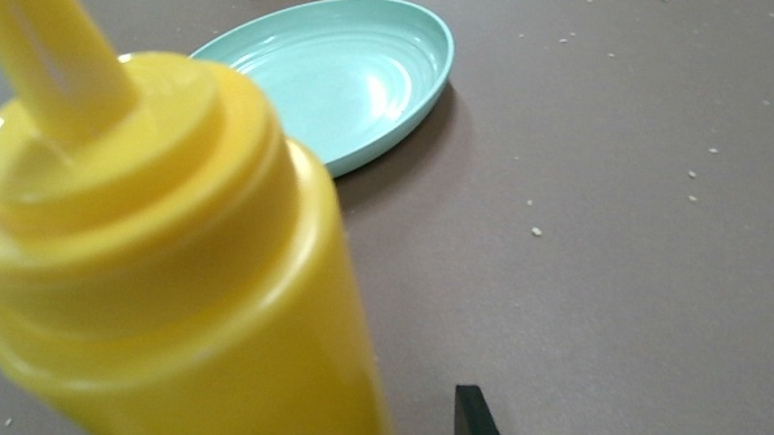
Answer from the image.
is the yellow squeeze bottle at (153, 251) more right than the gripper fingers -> No.
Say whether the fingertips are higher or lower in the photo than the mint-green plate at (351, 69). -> Lower.
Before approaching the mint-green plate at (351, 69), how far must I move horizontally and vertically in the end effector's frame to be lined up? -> 0.9 cm left / 14.1 cm up.
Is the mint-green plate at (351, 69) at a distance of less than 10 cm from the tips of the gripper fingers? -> No.
